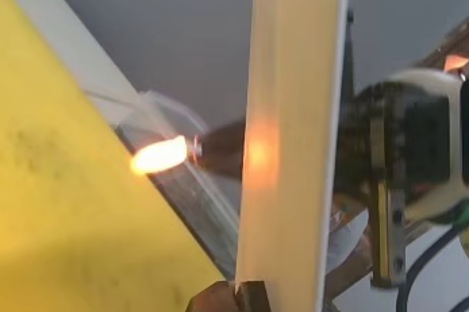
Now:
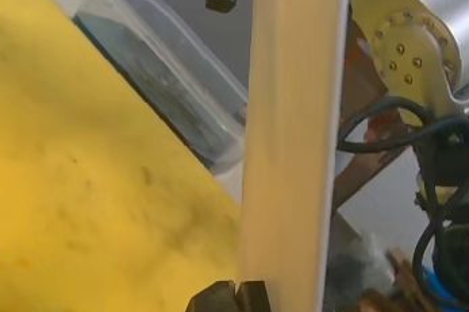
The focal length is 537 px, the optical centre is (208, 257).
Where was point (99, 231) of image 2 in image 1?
out of view
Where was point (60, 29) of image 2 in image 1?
[105, 140]
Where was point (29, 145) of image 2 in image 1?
[77, 269]
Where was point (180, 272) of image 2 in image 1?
out of view
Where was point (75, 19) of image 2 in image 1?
[117, 130]
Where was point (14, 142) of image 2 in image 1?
[65, 266]
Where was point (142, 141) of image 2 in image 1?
[173, 258]
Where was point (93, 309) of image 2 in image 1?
out of view
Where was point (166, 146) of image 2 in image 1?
[194, 262]
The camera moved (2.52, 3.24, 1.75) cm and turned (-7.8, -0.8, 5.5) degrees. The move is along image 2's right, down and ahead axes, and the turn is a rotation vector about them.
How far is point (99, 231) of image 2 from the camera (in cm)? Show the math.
Same point in image 1: out of view, so can't triangulate
Depth by eye: about 27.9 cm
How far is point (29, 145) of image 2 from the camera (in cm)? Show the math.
Same point in image 1: (77, 269)
Lens distortion: small
Without the rotation = (77, 269) rotated by (7.8, 0.8, -5.5) degrees = (83, 208)
Parallax in y = 208 - 145 = 63 px
Pixels from centre = 208 - 257 = -49 px
Depth = (focal length * move down - pixels from centre * move ahead) / parallax = (537 * 3.24 - (-49) * 1.75) / 63 = (1739.88 - (-85.75)) / 63 = 1825.63 / 63 = 29.0 cm
